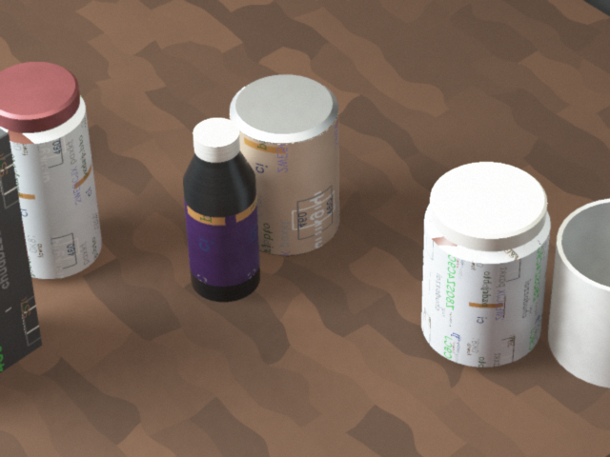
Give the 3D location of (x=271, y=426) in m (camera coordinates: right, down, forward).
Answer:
(-0.022, 0.126, 1.212)

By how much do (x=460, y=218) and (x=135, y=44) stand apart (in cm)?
44.0

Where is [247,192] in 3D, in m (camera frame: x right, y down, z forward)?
(-0.038, -0.023, 1.244)

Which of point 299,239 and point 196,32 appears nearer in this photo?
point 299,239

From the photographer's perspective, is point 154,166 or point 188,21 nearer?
point 154,166

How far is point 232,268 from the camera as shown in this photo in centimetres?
127.8

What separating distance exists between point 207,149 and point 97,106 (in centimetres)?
26.5

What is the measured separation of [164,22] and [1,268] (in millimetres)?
402

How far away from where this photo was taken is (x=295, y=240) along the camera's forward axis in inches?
51.83

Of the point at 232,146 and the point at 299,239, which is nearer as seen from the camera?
the point at 232,146

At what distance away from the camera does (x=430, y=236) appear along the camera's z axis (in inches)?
47.11

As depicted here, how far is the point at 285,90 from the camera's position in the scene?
4.244 ft

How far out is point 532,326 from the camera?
4.046ft

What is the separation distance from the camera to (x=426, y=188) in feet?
4.54

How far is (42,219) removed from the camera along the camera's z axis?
127.3 cm

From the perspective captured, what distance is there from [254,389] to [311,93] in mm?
208

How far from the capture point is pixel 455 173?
1.21m
